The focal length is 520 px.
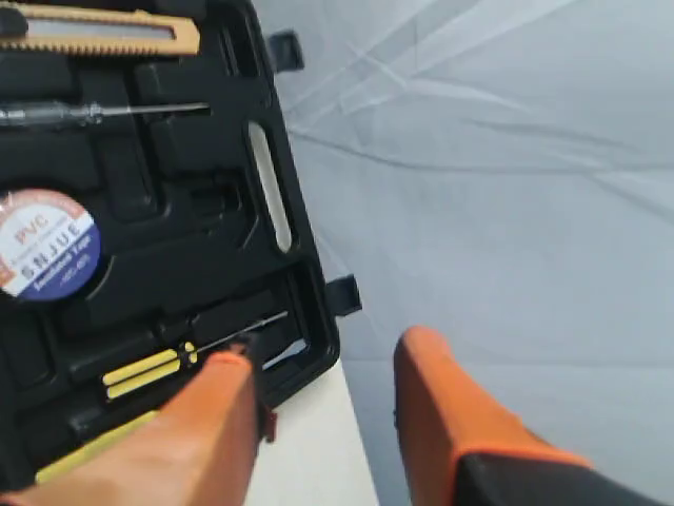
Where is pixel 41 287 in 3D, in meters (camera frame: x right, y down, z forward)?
(-0.128, 0.025, 0.227)

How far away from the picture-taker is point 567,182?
35.7cm

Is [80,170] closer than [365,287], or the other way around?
[80,170]

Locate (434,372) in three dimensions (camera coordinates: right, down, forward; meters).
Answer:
(0.018, 0.026, 0.096)

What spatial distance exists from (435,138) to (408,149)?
2.6 cm

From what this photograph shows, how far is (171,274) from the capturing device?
0.930 ft

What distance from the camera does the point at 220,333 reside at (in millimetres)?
312

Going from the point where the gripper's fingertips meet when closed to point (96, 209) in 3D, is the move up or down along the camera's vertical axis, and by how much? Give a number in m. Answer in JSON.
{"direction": "up", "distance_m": 0.042}

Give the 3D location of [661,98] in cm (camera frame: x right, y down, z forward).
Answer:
(19.5, -7.8, 31.3)

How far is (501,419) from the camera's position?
8.1 centimetres

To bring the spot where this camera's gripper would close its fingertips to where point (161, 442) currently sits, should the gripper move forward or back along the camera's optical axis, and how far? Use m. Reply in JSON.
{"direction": "back", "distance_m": 0.047}

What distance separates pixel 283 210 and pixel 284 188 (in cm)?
1.6

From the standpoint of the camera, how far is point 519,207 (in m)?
0.379

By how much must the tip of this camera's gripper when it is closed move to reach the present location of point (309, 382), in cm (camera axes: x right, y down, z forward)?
(-1.8, 7.2, 23.4)

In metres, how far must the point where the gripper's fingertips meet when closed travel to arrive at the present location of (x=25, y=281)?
0.167

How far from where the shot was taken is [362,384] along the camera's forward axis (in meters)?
0.481

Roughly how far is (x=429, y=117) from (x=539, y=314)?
0.172 m

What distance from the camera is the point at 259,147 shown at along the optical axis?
36.5 centimetres

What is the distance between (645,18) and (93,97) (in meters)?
0.318

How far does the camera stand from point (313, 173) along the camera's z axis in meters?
0.487

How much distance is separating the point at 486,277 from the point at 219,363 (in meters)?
0.334

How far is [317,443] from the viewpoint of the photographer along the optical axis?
381 mm

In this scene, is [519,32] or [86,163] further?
[519,32]

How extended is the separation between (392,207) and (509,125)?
117 millimetres

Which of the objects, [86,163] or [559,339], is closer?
[86,163]
